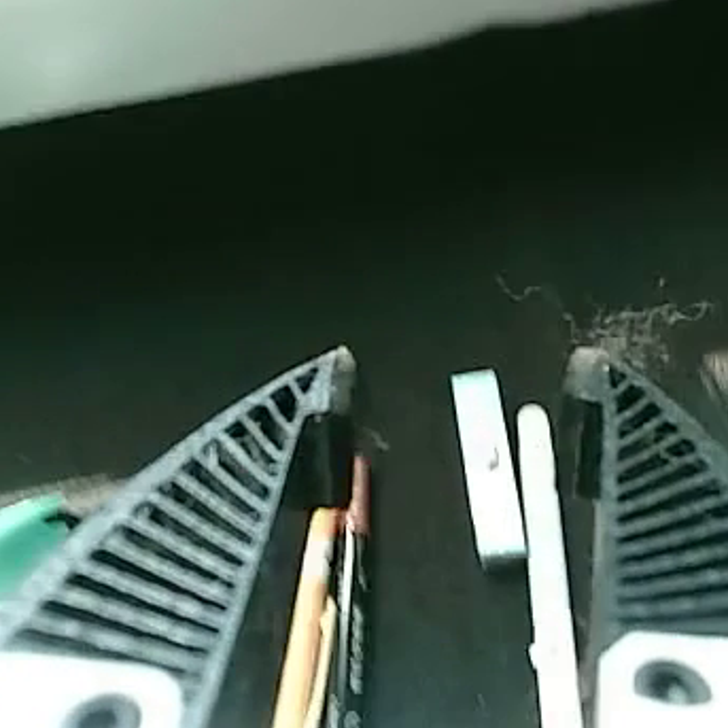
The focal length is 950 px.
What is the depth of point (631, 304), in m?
0.388
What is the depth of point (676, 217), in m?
0.415
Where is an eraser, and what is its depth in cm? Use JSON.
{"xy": [480, 470], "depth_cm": 34.7}
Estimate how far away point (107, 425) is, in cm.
37.9
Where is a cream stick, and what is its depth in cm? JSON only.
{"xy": [540, 544], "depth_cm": 32.9}
